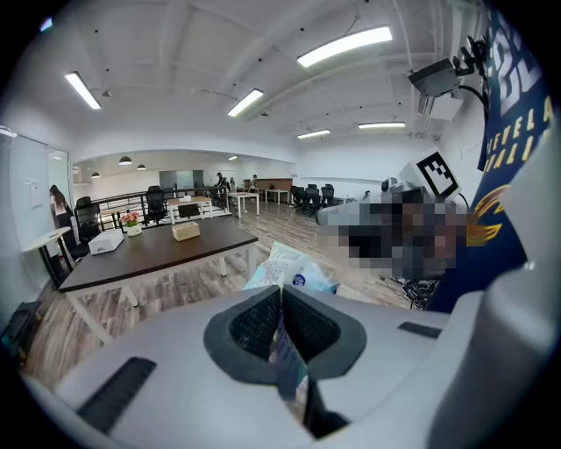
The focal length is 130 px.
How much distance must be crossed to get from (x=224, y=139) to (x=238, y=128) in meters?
0.71

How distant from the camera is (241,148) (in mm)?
4195

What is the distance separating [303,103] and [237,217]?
3934 mm

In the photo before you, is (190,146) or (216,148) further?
(216,148)

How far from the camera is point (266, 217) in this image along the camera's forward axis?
4.31 metres

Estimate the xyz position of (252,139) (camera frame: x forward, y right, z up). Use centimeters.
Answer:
(438.9, -106.2, 304.6)

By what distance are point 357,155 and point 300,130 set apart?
2407mm

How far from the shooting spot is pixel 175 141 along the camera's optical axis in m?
2.75

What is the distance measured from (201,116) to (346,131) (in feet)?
15.90

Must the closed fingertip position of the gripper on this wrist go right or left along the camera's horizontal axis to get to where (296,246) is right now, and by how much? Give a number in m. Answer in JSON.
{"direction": "right", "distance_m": 0.285}

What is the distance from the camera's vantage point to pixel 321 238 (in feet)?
9.15

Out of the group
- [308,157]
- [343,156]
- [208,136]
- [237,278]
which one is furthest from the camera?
[308,157]

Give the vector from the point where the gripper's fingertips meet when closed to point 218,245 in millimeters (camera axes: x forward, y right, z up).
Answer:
(622, -373, -83)

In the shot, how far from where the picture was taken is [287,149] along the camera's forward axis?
554.4 centimetres

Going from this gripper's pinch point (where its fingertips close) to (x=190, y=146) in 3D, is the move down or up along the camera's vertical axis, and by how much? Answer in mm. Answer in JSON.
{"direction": "up", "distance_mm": 2220}

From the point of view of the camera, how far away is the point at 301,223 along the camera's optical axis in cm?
379.2

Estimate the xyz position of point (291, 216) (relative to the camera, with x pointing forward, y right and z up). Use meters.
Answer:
(4.576, 0.374, 0.203)

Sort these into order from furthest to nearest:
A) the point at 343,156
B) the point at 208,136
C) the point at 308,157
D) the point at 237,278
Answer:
the point at 308,157 → the point at 343,156 → the point at 208,136 → the point at 237,278

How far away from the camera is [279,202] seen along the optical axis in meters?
6.70

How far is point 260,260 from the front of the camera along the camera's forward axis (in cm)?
192.3

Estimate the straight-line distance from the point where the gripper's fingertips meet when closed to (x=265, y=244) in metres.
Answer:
2.36

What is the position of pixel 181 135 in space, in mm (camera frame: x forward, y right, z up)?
(2800, -2801, 2436)

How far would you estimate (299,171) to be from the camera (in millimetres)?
6042

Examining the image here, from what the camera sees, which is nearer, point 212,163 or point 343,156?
point 343,156

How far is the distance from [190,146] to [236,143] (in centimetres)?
152.2

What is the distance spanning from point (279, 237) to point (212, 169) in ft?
17.81

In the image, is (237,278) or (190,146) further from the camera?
(190,146)
